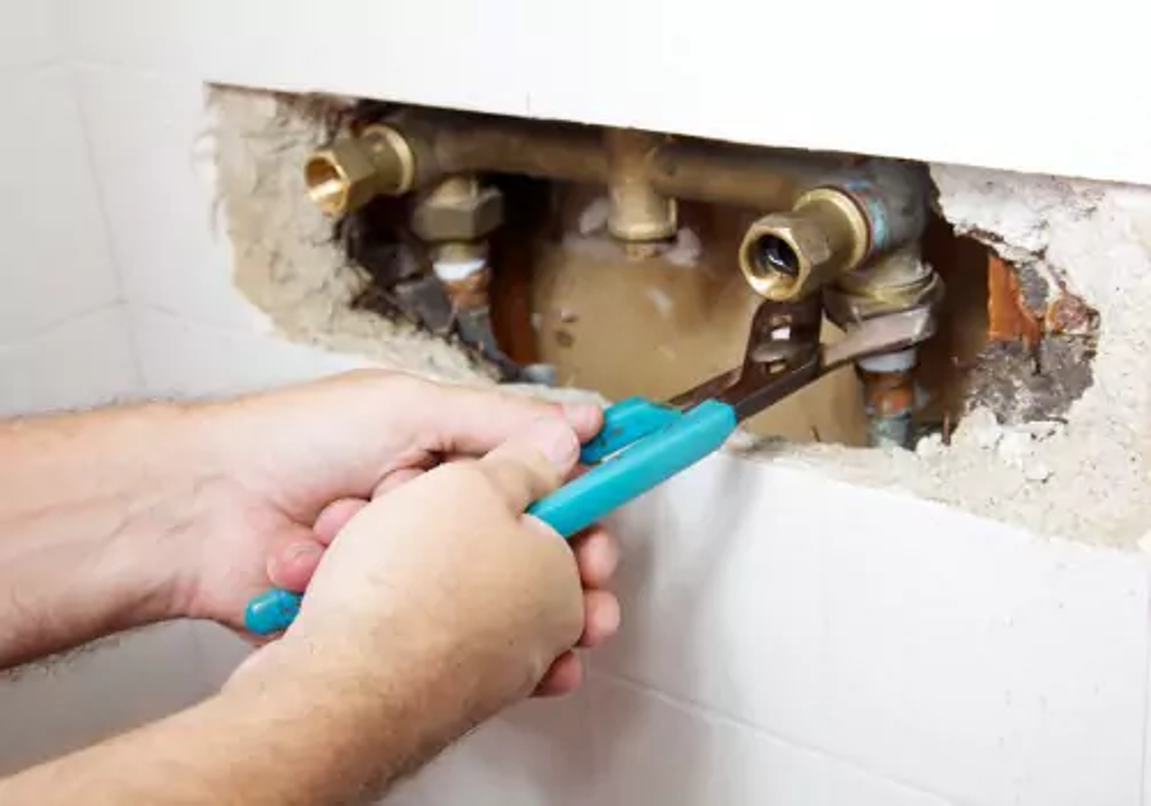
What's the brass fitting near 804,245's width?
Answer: I'd estimate 0.9 inches.
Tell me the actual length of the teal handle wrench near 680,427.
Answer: Estimated 8.9 inches.
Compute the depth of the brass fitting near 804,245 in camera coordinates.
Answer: 26.2 inches or so.
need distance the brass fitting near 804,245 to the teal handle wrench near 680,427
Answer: That's roughly 2.6 inches.
